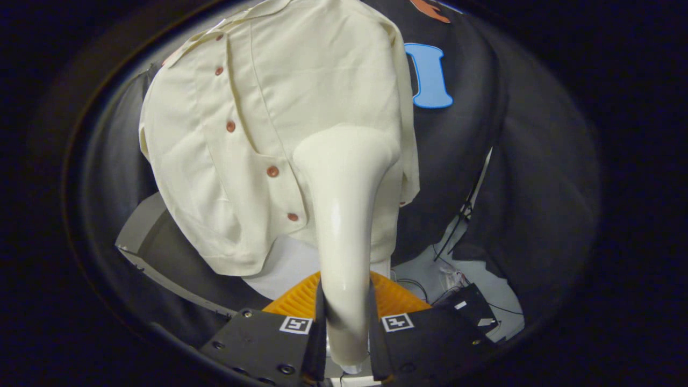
How far from the camera would you say the steamer near x=345, y=209 is? Answer in a sentence.
=> That's 111 mm.
is the camera less than 90 mm away from the button near x=273, y=171
=> Nope
Quick one: how much further out is the shirt near x=279, y=107 than the spot at pixel x=338, y=182? Answer in a sentence.
=> Depth difference is 36 mm.
Am I right that the spot at pixel x=476, y=270 is closer to the camera than the spot at pixel x=449, y=149, or not?
=> Nope
Depth reading at the spot at pixel x=478, y=177? Answer in a sentence.
=> It's about 669 mm away.
What is the distance between the camera and the spot at pixel x=478, y=105? Tell me briefly.
=> Depth: 386 mm.
